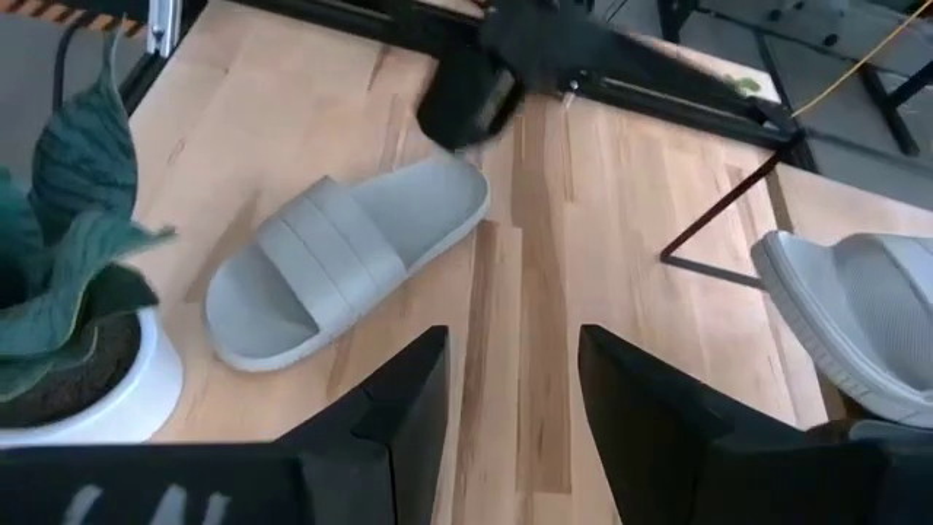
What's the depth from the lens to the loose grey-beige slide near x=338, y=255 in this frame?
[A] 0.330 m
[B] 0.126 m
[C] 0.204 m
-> A
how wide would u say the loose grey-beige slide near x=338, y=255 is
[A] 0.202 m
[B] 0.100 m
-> B
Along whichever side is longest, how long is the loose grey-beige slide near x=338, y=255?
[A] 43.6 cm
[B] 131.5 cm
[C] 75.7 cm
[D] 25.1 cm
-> D
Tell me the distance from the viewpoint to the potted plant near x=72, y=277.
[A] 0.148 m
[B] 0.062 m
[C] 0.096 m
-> A
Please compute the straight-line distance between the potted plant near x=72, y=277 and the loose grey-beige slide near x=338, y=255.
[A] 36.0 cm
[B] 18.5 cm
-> B
